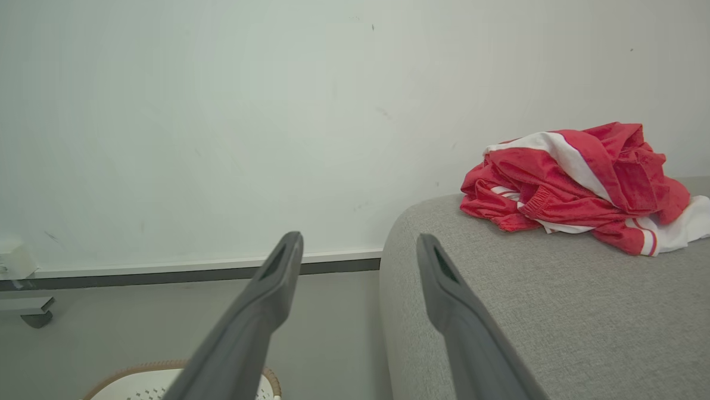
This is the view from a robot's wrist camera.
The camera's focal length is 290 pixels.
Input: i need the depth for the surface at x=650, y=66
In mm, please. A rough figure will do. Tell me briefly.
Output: It's 607 millimeters away.
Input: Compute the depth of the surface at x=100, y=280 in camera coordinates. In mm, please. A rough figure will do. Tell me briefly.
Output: It's about 824 millimeters away.
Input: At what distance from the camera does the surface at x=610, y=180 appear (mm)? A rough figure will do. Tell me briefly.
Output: The depth is 283 millimeters.
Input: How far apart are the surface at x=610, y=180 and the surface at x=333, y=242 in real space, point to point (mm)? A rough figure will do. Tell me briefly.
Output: 621 millimeters
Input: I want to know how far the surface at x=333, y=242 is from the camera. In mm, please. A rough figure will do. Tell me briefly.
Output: Roughly 799 millimeters.
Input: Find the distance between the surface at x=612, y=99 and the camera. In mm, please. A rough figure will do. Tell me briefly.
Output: It's roughly 639 millimeters from the lens.
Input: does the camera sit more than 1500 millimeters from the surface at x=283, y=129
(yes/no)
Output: No
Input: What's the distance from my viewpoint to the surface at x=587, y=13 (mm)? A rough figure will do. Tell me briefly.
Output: About 567 millimeters from the camera.
